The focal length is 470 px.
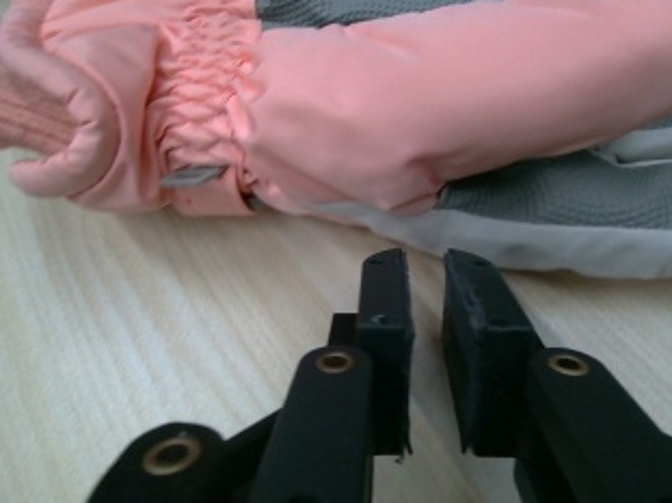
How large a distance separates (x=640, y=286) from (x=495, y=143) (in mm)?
60

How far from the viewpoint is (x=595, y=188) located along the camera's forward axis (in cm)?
9.7

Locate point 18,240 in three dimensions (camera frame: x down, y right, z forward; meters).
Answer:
(-0.003, -0.099, 0.156)

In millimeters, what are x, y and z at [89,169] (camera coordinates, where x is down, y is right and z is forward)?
(-18, -53, 107)

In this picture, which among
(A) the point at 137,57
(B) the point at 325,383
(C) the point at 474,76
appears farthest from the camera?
(A) the point at 137,57

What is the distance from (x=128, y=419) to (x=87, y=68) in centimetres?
8.4

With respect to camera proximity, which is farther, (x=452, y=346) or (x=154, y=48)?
(x=154, y=48)

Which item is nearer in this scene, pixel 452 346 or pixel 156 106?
pixel 452 346

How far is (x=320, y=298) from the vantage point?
12.7cm

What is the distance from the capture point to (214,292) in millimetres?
134

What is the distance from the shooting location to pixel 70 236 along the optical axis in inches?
6.01

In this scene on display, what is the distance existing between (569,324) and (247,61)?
99mm

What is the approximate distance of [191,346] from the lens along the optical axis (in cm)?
12.8

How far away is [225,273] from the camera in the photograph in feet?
0.446

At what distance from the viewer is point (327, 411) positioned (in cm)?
5.8

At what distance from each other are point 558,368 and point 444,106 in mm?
51

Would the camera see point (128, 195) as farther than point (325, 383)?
Yes

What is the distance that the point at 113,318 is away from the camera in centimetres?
13.6

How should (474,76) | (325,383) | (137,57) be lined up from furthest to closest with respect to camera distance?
1. (137,57)
2. (474,76)
3. (325,383)

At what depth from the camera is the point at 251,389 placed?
12.0 centimetres

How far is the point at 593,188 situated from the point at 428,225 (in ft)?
0.121

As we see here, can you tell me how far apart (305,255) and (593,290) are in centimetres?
7.7

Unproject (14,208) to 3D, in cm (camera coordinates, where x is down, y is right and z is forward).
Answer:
(-1.4, -10.5, 16.2)
